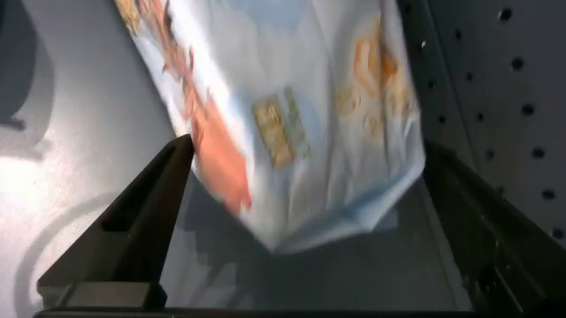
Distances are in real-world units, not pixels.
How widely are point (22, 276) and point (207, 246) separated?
0.086 meters

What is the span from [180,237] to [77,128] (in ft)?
0.257

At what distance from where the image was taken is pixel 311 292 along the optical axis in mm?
206

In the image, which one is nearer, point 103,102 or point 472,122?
point 103,102

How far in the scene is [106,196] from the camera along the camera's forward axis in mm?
151

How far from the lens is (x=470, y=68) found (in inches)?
7.55

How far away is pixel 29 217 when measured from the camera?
0.451 ft

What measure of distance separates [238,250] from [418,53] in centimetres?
18.9

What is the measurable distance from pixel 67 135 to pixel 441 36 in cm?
23.3

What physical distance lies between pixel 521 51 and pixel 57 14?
247 mm

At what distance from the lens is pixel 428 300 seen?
0.257 m

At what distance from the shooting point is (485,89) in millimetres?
190

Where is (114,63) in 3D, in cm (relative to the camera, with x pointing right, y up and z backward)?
(-8.8, 5.1, -15.2)

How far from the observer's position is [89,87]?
14.7 centimetres

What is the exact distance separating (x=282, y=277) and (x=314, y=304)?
0.108ft

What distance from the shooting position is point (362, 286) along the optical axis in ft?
0.737

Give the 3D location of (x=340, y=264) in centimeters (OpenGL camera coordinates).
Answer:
(4.2, -7.7, -21.6)

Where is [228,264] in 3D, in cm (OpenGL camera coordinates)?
(-3.4, -6.5, -18.0)

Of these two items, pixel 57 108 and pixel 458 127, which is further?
pixel 458 127

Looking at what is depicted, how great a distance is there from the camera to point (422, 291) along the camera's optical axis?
0.254 meters

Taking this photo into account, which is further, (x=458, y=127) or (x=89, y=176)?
(x=458, y=127)
